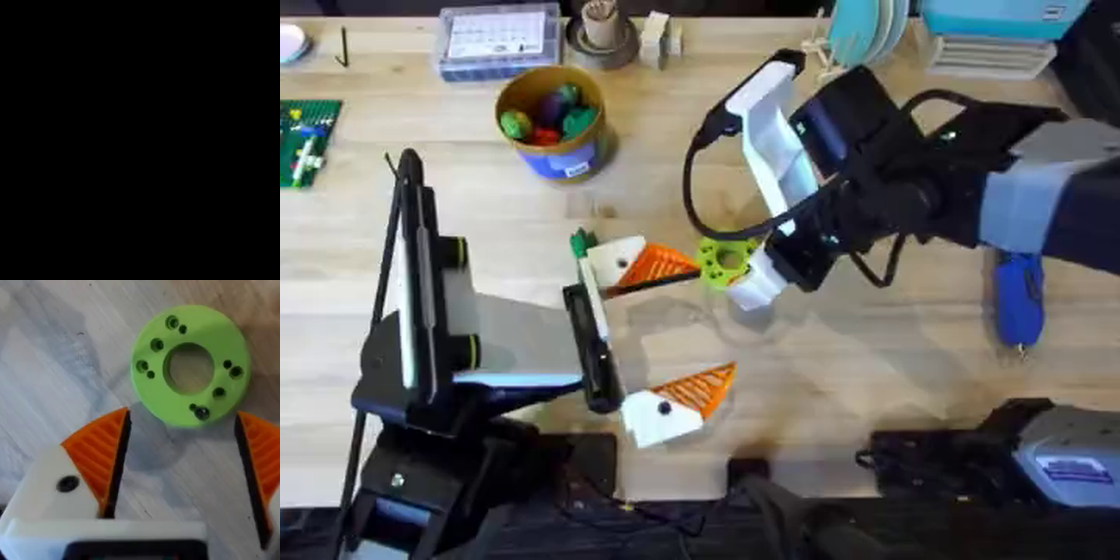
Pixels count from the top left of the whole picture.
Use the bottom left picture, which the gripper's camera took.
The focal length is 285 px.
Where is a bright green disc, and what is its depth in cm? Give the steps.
Position in the image: (225, 345)
Endpoints: (190, 305), (190, 427)
Size in the image = 427 - 305 = 122 px
True size ~ 8.7 cm
Depth = focal length * true size / size in the image = 285 * 8.7 / 122 = 20.3 cm
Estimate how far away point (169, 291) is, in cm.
21.3
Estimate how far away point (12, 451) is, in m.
0.273
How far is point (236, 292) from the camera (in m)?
0.205
